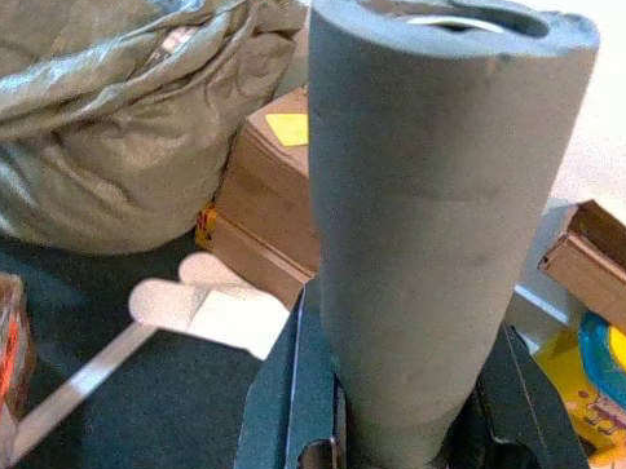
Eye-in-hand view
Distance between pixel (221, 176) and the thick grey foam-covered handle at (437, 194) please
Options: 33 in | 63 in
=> 33 in
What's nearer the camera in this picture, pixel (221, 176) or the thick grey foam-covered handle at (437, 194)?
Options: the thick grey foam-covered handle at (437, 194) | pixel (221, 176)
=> the thick grey foam-covered handle at (437, 194)
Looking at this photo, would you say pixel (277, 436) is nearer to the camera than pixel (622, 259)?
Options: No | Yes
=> Yes
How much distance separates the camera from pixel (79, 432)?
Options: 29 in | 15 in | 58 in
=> 29 in
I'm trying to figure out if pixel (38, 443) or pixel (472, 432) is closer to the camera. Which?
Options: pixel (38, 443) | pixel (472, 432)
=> pixel (472, 432)
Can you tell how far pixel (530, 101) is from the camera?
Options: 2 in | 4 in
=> 2 in
